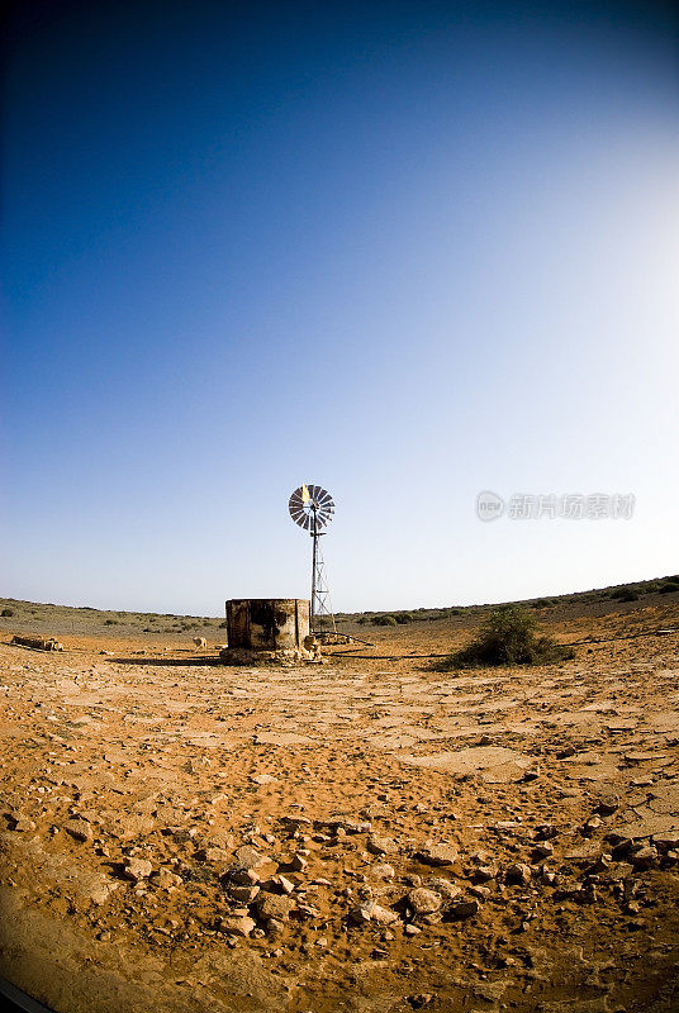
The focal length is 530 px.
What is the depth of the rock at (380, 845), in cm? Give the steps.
Opposite edges: (366, 845), (398, 848)
Physical size ≈ 20.1 cm
Size in pixels = √((398 − 366)² + (848 − 845)²) = 32 px
Depth = focal length × physical size ÷ size in pixels = 530 × 20.1 ÷ 32 = 332.9 cm
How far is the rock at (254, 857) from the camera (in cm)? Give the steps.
Opposite edges: (234, 855), (271, 860)
Physical size ≈ 21.3 cm
Size in pixels = √((271 − 234)² + (860 − 855)²) = 37 px
Depth = focal length × physical size ÷ size in pixels = 530 × 21.3 ÷ 37 = 305.1 cm
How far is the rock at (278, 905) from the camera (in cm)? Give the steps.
Opposite edges: (256, 906), (295, 906)
Physical size ≈ 19.5 cm
Size in pixels = 295 − 256 = 39 px
Depth = focal length × physical size ÷ size in pixels = 530 × 19.5 ÷ 39 = 265.0 cm
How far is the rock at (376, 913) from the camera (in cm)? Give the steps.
Opposite edges: (349, 912), (397, 915)
Physical size ≈ 23.5 cm
Size in pixels = √((397 − 349)² + (915 − 912)²) = 48 px
Depth = focal length × physical size ÷ size in pixels = 530 × 23.5 ÷ 48 = 259.5 cm
